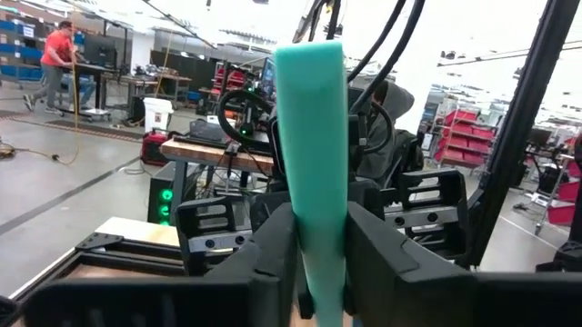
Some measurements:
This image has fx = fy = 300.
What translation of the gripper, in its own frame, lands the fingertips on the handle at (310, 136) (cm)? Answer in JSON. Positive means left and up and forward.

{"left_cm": 0.5, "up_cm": 3.5, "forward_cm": -1.6}

